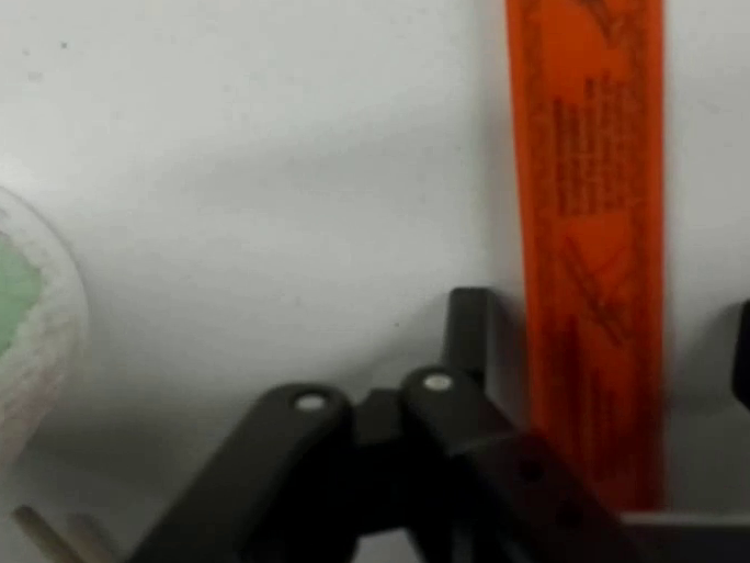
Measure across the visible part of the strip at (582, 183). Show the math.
True span ≈ 2.7 cm
Edges: (518, 185), (664, 182)
Span in the image = √((664 - 518)² + (185 - 182)²) = 146 px
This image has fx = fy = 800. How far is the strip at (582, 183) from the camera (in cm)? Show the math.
Distance from the camera = focal length · true span / span in the image = 800 · 2.7 / 146 = 14.8 cm
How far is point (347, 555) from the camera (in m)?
0.119
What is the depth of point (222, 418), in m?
0.177
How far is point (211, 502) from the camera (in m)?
0.095
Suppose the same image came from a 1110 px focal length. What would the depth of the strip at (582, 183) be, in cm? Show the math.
Distance from the camera = focal length · true span / span in the image = 1110 · 2.7 / 146 = 20.5 cm
